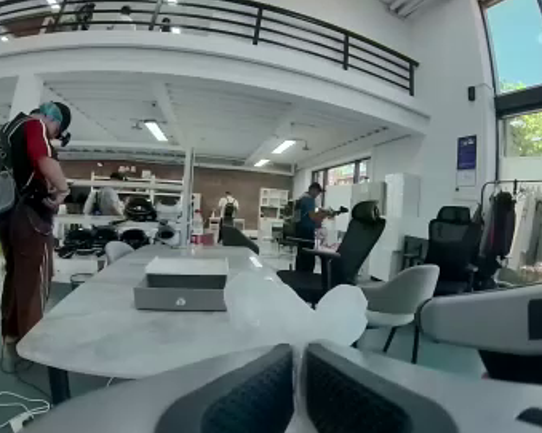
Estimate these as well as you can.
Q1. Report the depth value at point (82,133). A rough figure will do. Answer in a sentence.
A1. In this image, the depth of point (82,133) is roughly 4.4 m.

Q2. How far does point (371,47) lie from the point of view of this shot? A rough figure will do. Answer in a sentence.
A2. Point (371,47) is at a depth of 3.1 m.

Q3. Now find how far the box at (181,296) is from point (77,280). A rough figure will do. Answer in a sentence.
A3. distance from point (77,280) to the box at (181,296) is roughly 2.4 m

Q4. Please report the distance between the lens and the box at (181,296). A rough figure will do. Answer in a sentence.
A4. The distance between the lens and the box at (181,296) is 0.6 m.

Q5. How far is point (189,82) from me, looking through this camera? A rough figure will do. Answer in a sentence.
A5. In this image, the depth of point (189,82) is roughly 2.6 m.

